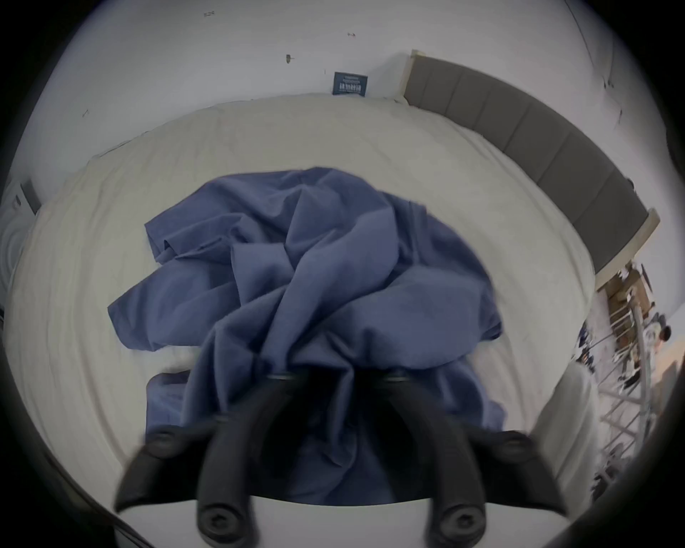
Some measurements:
Is the surface at (446,239) nearer the camera than the surface at (322,344), or is it the reverse?
the surface at (322,344)

Is the surface at (348,190) nearer to the point the photo was taken from than the surface at (273,331)? Return a boolean.
false

distance from camera to the surface at (321,101) (m)?
approx. 0.535m

